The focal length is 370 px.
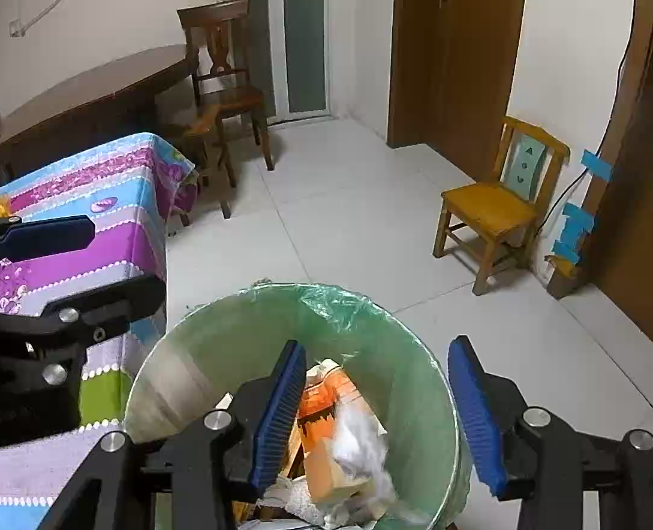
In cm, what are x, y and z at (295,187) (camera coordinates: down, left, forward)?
(-41.1, 16.7, 192.4)

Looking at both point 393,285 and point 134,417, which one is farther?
point 393,285

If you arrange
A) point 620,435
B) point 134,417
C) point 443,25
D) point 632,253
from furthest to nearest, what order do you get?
1. point 443,25
2. point 632,253
3. point 620,435
4. point 134,417

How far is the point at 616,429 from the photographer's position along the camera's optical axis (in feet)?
2.63

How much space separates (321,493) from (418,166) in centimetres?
206.1

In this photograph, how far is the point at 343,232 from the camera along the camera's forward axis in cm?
160.8

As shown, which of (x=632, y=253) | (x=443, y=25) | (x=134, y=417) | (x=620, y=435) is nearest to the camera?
(x=134, y=417)

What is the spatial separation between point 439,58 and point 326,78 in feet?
3.44

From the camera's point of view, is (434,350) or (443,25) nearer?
(434,350)

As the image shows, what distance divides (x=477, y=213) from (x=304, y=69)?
2008 millimetres

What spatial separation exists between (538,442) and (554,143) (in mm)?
1317

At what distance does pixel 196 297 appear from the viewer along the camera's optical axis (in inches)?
52.44

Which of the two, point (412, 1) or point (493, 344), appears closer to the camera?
point (493, 344)

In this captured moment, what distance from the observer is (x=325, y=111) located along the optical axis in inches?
109.77

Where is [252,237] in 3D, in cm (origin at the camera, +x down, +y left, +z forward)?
(-12.0, 32.9, 160.2)

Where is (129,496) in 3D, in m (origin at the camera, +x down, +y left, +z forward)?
(0.048, 0.044, 0.059)

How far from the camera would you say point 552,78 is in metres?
0.99

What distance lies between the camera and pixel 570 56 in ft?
2.88

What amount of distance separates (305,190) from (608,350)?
1581mm

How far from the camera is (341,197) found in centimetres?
182.4

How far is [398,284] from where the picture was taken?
1345mm

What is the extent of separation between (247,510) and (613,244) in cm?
149.3

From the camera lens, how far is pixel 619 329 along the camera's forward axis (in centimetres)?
107.7
